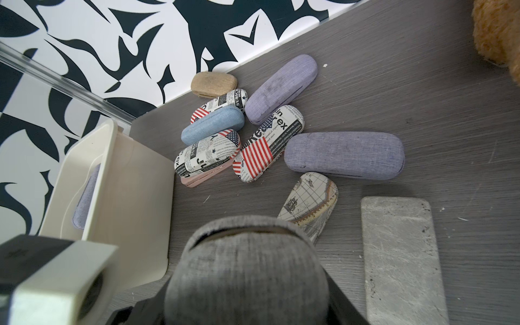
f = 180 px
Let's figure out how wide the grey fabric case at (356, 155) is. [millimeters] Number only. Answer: 61
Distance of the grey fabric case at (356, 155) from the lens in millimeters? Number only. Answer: 245
